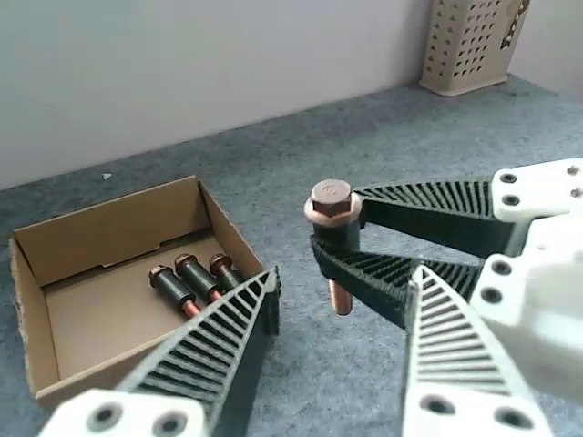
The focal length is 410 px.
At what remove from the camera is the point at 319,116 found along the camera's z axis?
1.923ft

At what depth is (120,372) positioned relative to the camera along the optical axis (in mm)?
238

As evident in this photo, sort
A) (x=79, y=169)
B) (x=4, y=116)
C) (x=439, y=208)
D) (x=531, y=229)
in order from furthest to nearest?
(x=79, y=169)
(x=4, y=116)
(x=439, y=208)
(x=531, y=229)

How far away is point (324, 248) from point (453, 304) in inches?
2.55

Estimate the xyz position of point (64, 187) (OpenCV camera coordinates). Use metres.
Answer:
(-0.243, -0.033, 0.440)

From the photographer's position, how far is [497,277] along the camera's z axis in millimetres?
114

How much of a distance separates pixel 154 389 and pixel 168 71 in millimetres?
457

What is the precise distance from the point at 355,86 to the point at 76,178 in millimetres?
421

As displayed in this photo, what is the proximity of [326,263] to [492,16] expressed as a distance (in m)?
0.585

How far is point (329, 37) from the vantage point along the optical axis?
1.871 feet

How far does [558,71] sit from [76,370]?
3.567 ft

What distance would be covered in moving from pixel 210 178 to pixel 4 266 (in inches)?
8.18

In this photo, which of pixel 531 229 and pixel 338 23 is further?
pixel 338 23

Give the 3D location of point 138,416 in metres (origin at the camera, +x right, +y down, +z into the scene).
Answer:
(-0.027, 0.035, 0.072)

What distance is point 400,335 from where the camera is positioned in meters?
0.310

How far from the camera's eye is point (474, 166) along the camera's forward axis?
49.7 centimetres

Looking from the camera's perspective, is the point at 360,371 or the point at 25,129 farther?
the point at 25,129

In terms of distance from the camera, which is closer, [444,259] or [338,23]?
[444,259]

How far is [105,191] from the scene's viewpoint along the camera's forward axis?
0.437 meters

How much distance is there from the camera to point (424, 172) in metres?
0.483

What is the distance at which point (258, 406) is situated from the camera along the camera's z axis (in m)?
0.267

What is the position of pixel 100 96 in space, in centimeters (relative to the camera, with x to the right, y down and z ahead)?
(-20.9, -13.3, 45.1)

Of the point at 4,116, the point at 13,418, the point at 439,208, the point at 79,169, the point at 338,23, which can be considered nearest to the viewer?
the point at 439,208
